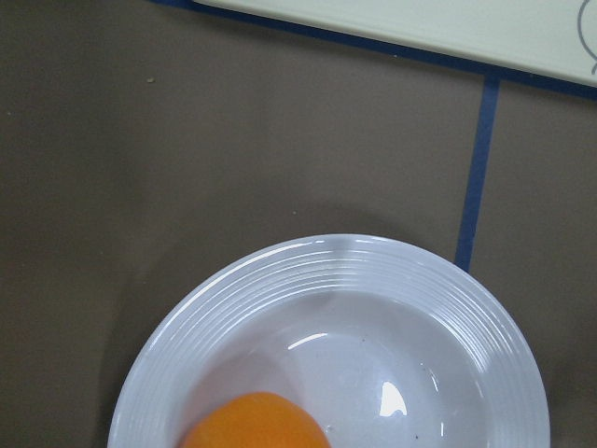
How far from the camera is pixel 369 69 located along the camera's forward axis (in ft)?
0.814

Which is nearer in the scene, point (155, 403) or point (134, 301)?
point (155, 403)

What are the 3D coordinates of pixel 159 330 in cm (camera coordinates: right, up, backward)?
(-6.5, -4.9, -20.2)

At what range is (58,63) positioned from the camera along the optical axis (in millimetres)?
228

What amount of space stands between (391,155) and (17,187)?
204 millimetres

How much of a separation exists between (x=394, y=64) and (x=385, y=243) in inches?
4.25

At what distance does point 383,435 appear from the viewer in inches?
9.64

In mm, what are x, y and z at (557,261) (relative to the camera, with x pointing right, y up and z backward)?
(159, -22, -266)

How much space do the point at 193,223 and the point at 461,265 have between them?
158mm

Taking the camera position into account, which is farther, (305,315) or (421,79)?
(421,79)

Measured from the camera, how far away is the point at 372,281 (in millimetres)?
219

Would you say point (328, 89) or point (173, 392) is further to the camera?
point (328, 89)

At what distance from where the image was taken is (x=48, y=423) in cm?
23.1

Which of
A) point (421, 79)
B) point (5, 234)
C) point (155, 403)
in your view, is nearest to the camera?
point (155, 403)

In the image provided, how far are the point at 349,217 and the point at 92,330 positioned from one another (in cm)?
15.4

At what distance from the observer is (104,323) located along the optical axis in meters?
0.234

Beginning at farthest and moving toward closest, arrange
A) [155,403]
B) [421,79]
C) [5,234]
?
[421,79], [5,234], [155,403]

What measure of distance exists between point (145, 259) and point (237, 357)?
0.074 m

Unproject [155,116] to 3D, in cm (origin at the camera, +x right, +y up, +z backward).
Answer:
(-7.8, 5.9, -23.5)

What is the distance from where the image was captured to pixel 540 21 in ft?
0.843

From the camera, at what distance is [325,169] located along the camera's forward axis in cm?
24.7

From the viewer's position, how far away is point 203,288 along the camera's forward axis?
204 mm

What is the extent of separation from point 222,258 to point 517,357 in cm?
16.5
